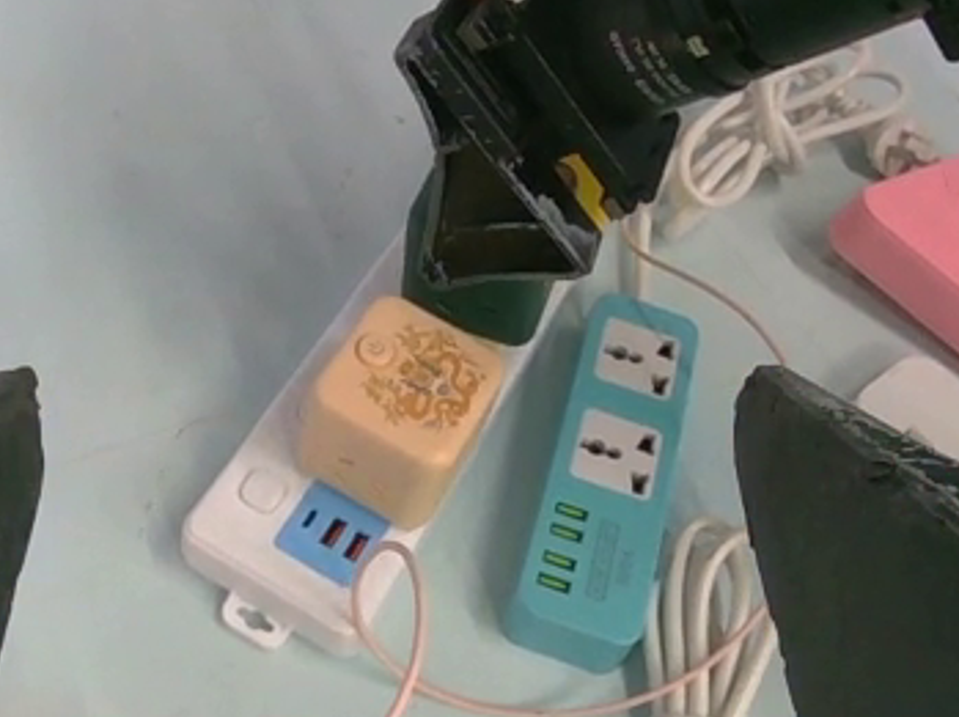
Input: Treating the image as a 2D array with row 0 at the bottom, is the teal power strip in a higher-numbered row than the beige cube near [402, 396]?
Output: no
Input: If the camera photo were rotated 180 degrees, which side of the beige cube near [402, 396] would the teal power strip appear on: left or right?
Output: left
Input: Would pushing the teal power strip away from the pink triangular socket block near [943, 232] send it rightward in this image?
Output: no
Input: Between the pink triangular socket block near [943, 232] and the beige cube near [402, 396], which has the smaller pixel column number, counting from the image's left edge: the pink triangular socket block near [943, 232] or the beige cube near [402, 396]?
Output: the beige cube
